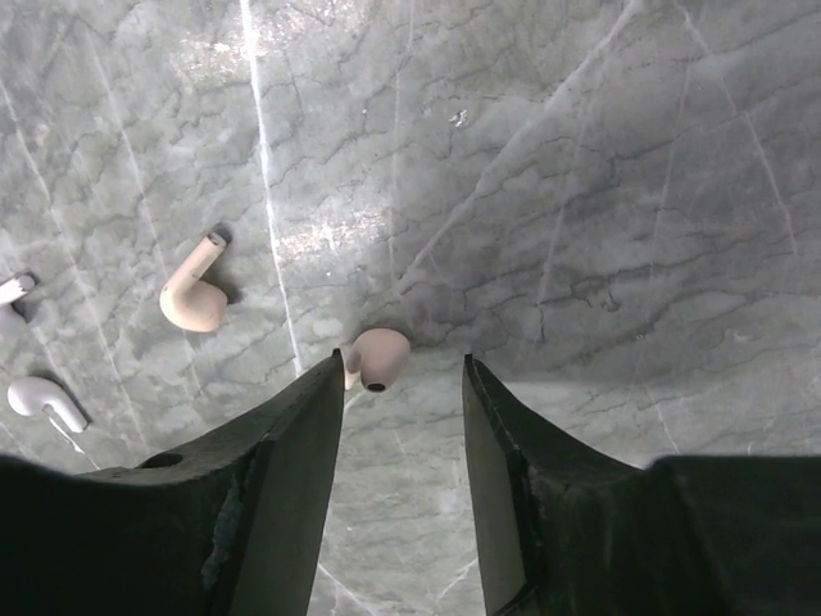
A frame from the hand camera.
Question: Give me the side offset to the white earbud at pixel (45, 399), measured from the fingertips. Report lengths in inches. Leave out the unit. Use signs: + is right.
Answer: -5.6

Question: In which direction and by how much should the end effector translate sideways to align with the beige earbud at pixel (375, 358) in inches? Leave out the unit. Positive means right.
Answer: -0.3

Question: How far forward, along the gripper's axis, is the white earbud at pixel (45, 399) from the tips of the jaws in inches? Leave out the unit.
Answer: 0.6

